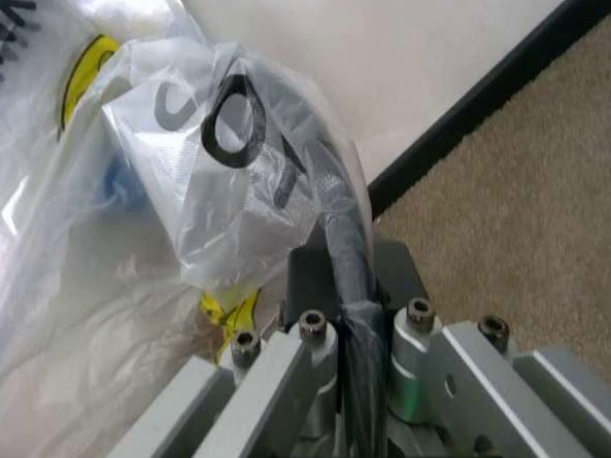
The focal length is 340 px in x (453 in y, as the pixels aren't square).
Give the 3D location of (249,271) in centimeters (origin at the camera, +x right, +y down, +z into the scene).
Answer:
(-2.5, 1.4, 14.8)

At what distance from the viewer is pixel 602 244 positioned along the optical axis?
0.345m

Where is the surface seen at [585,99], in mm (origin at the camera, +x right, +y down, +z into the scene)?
(335, -116, 399)

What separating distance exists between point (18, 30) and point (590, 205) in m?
0.571

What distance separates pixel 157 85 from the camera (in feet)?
0.443

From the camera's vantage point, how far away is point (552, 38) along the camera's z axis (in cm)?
42.1

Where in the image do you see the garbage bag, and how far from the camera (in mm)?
[182,191], 138 mm

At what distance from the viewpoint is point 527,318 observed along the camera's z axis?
1.191ft

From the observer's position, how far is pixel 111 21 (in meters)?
0.257

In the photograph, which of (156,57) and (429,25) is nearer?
(156,57)

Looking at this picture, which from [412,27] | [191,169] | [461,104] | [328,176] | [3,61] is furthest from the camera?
[461,104]

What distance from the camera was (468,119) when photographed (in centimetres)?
46.3

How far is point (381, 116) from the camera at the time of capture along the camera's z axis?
1.451ft

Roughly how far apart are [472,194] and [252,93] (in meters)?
0.409

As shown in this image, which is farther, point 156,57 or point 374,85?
point 374,85

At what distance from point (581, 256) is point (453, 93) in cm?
20.6

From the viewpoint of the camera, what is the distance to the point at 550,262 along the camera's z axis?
367 millimetres

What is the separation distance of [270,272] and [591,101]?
1.478 feet
